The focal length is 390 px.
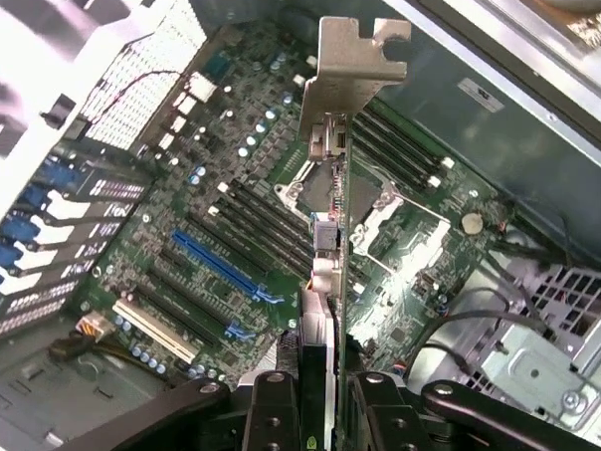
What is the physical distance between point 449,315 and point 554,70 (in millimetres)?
263

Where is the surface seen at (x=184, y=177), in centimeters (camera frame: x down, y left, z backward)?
(-4.3, 10.6, -35.6)

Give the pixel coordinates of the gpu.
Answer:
(331, 235)

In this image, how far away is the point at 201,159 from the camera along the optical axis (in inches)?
13.98

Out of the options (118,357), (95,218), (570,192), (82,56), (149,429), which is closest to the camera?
(149,429)

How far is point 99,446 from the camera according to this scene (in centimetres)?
7.5

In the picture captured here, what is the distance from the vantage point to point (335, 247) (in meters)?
0.14

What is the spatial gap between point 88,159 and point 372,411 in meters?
0.24

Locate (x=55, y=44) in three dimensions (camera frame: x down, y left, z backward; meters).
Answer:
(-0.170, 0.231, -0.364)

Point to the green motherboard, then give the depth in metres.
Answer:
(231, 124), 0.355 metres

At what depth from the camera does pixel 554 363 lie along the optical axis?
0.28m

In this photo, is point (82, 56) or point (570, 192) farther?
point (570, 192)

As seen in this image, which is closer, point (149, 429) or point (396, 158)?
point (149, 429)

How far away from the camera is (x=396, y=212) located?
0.36 m

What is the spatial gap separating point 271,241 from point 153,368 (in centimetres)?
16.0

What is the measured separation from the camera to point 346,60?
106 mm

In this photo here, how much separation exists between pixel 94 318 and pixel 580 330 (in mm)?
401

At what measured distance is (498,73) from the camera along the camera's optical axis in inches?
8.19

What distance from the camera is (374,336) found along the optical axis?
1.190ft

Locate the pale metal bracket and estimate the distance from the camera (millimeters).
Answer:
[354,60], 106 millimeters
